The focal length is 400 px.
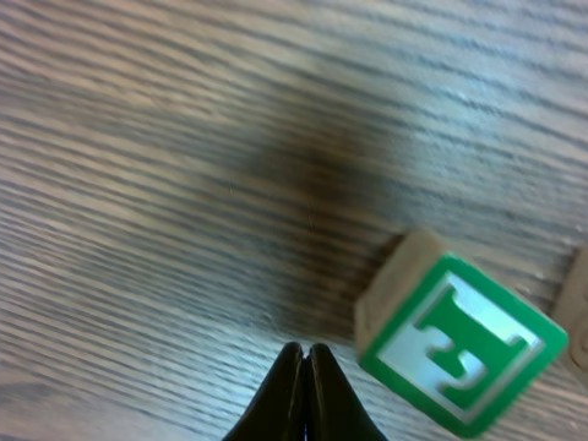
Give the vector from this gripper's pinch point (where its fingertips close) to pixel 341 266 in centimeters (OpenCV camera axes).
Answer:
(1.0, -2.2, 1.2)

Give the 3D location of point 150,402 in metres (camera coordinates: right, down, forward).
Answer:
(-0.044, 0.056, 0.122)

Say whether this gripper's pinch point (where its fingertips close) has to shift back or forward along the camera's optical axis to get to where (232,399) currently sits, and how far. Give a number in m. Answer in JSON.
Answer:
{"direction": "forward", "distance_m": 0.023}

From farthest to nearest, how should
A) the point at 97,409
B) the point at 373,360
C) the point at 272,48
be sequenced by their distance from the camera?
the point at 97,409 → the point at 272,48 → the point at 373,360

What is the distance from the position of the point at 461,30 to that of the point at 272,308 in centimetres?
8.6

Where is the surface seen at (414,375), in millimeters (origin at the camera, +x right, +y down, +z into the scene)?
(24, 31, 77)

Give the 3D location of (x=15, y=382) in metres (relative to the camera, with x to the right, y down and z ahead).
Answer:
(-0.089, 0.052, 0.128)

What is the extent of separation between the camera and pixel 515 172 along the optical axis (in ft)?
0.32

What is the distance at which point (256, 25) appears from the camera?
0.328ft

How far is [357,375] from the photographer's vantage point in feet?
0.36

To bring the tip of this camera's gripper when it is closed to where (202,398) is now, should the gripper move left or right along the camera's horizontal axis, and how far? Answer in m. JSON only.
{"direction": "left", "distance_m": 0.029}

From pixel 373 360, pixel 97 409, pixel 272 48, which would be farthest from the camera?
pixel 97 409

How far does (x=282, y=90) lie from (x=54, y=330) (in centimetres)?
9.9

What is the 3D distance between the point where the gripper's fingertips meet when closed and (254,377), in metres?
0.03

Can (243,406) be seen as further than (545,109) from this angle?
Yes

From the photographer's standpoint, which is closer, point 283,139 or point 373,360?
point 373,360

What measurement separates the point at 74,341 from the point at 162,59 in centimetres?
8.7

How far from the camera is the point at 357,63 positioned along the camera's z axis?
98 millimetres

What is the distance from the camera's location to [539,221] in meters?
0.10

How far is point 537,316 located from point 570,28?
0.223 feet

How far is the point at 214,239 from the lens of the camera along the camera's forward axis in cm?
11.1

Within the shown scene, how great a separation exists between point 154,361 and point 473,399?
88 millimetres

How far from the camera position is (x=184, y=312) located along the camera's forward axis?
0.379ft

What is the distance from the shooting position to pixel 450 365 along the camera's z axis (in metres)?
0.08

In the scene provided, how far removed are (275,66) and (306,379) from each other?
0.07 meters

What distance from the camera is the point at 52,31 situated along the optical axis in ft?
0.35

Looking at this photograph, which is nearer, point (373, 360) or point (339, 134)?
point (373, 360)
